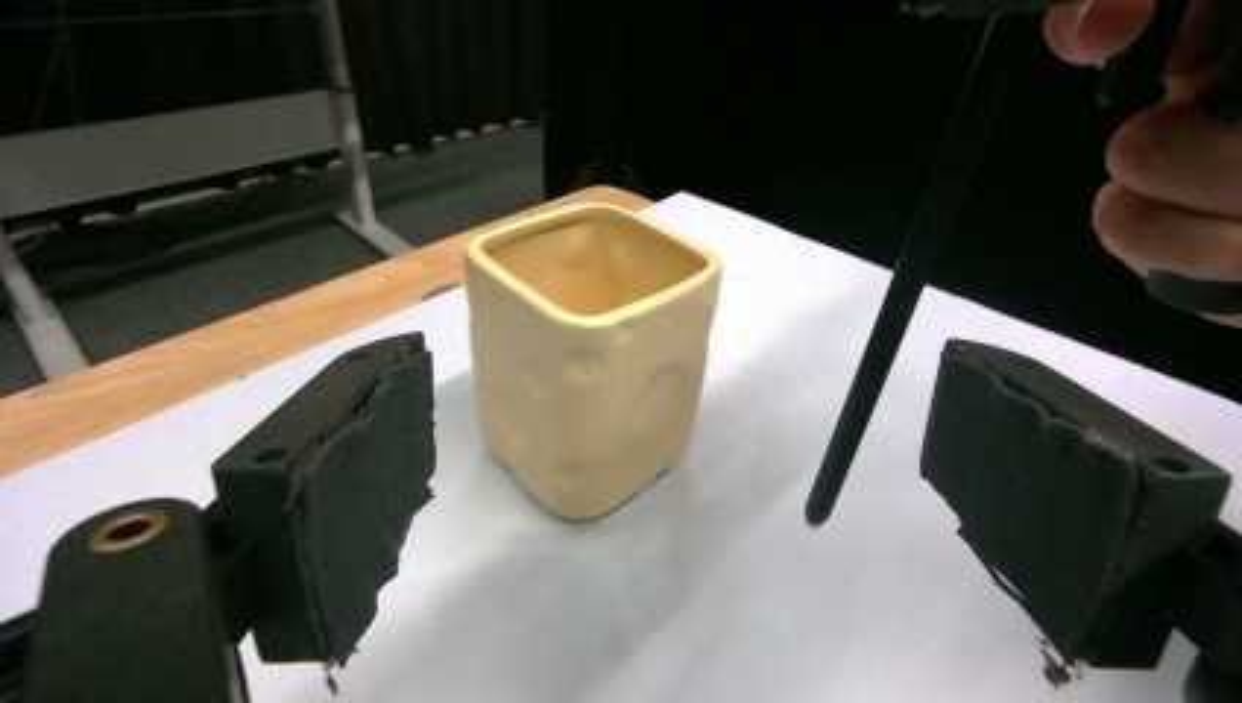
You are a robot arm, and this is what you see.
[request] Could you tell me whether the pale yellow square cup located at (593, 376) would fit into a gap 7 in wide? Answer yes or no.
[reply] yes
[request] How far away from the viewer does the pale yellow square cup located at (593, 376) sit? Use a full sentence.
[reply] In this image, the depth of the pale yellow square cup located at (593, 376) is roughly 0.226 m.
